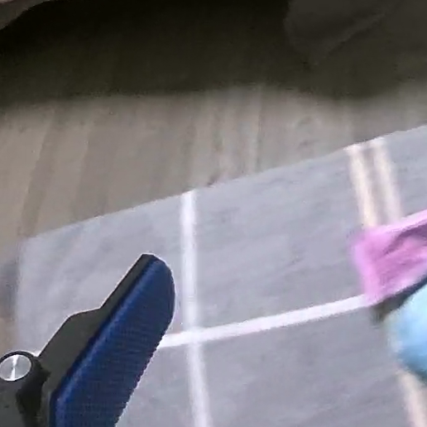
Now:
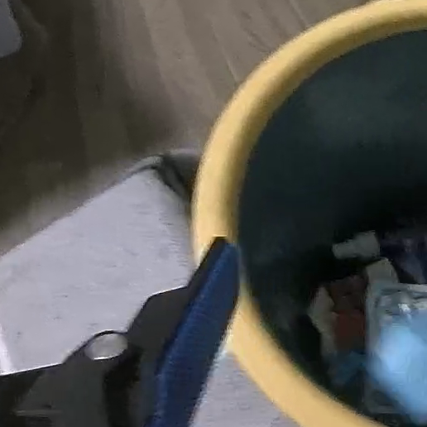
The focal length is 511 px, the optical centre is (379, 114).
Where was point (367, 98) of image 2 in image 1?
out of view
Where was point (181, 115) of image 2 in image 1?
out of view
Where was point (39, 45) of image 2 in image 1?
out of view
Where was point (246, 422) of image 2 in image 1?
out of view
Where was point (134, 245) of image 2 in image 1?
out of view
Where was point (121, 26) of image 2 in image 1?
out of view
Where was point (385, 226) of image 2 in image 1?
out of view
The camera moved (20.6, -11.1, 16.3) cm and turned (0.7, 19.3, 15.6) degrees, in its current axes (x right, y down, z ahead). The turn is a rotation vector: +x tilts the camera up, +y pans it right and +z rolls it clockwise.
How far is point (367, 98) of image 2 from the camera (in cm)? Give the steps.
In image 1: out of view, so can't triangulate
Depth: about 31.7 cm
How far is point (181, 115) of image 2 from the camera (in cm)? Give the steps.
In image 1: out of view, so can't triangulate
Depth: about 58.4 cm
